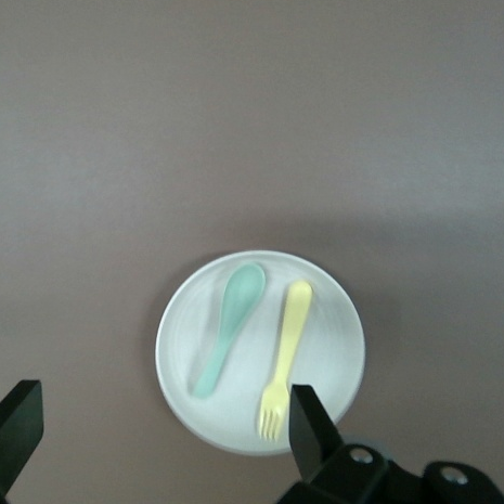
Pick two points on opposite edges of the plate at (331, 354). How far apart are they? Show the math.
True size ≈ 20.2 cm
Opposite edges: (169, 404), (348, 297)
Size in the image = √((348 - 169)² + (404 - 297)²) = 209 px
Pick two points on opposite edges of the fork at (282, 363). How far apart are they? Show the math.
True size ≈ 16.8 cm
Opposite edges: (266, 439), (301, 279)
Size in the image = √((301 - 266)² + (439 - 279)²) = 164 px
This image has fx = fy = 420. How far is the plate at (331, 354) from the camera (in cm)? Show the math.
Depth = focal length · true size / size in the image = 420 · 20.2 / 209 = 40.6 cm
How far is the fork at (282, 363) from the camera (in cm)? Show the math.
Depth = focal length · true size / size in the image = 420 · 16.8 / 164 = 43.0 cm
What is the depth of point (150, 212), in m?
0.412
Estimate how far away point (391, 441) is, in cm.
43.1
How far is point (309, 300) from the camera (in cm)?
40.8
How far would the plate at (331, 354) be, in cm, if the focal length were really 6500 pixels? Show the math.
Depth = focal length · true size / size in the image = 6500 · 20.2 / 209 = 628.2 cm
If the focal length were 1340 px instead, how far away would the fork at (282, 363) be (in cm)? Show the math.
Depth = focal length · true size / size in the image = 1340 · 16.8 / 164 = 137.3 cm
